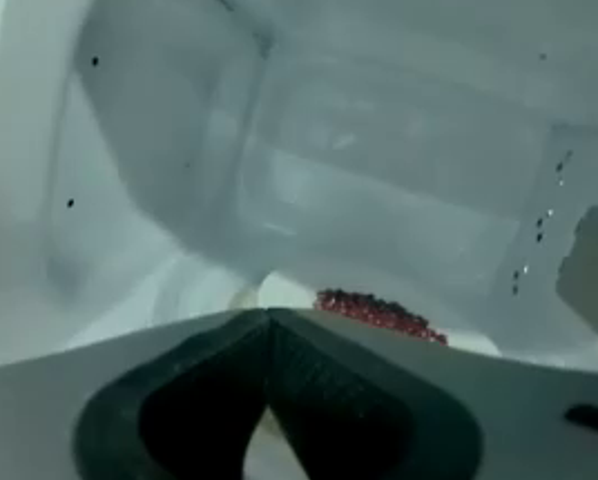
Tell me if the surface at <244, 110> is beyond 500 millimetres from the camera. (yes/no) No
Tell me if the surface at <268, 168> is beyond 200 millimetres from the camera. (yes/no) Yes
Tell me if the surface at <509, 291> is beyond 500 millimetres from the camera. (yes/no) No
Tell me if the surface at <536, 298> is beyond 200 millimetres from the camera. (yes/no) Yes
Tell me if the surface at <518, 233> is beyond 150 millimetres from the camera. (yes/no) Yes
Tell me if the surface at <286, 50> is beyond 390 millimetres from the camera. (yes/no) No
